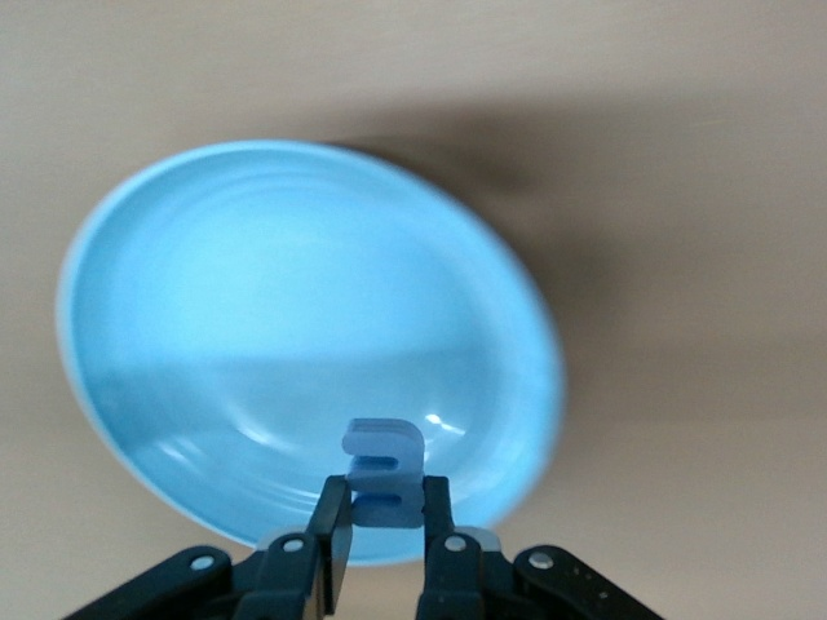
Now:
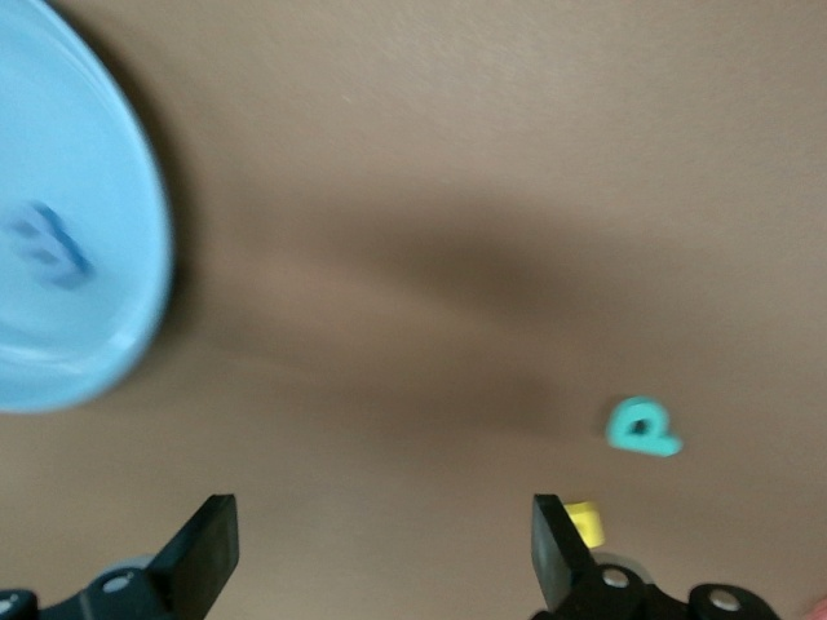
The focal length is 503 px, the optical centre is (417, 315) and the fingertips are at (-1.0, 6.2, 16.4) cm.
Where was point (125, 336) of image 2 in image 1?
[512, 441]
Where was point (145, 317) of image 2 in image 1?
[536, 412]
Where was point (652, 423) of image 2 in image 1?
out of view
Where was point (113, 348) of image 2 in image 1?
[498, 460]
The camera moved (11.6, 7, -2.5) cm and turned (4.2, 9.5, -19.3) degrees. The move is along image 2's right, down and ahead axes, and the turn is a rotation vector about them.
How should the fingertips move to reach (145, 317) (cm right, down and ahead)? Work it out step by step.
Same point in image 1: (536, 412)
Lens distortion: small
Without the rotation = (536, 412) rotated by (-4.2, -9.5, 19.3) degrees = (409, 468)
Shift in x = 409 - 145 = 264 px
Pixels from centre = 409 - 417 = -8 px
Depth = (focal length * move right - pixels from centre * move ahead) / shift = (503 * 11.6 - (-8) * (-2.5)) / 264 = (5834.8 - 20) / 264 = 5814.8 / 264 = 22.0 cm
Right of the camera = (x - centre x) * depth / focal length = (145 - 417) * 22.0 / 503 = -11.9 cm
Down from the camera = (y - centre y) * depth / focal length = (317 - 315) * 22.0 / 503 = 0.1 cm
From the fingertips = (right, down, depth) - fingertips = (-11.9, 0.1, 22.0) - (-1.0, 6.2, 16.4) = (-10.9, -6.1, 5.6) cm
Is that point where the fingertips would close? no
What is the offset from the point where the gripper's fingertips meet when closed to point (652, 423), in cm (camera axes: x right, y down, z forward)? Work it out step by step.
Same point in image 1: out of view, so can't triangulate
Depth ≈ 24.1 cm
Right of the camera = (x - centre x) * depth / focal length = (652 - 417) * 24.1 / 503 = 11.3 cm
Down from the camera = (y - centre y) * depth / focal length = (423 - 315) * 24.1 / 503 = 5.2 cm
From the fingertips = (right, down, depth) - fingertips = (11.3, 5.2, 24.1) - (-1.0, 6.2, 16.4) = (12.3, -1.0, 7.7) cm
Is that point where the fingertips would close? no
